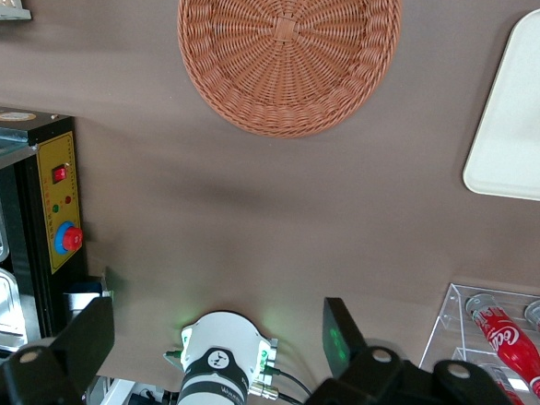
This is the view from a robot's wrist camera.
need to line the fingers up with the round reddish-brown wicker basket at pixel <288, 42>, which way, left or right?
To line up with the round reddish-brown wicker basket at pixel <288, 42>, the gripper must shift right.
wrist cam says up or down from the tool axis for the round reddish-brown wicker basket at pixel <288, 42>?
The gripper, to aim squarely at the round reddish-brown wicker basket at pixel <288, 42>, must move in the image up.
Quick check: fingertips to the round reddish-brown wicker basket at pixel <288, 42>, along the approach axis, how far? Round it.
To be level with the round reddish-brown wicker basket at pixel <288, 42>, the gripper must still advance 39 cm.
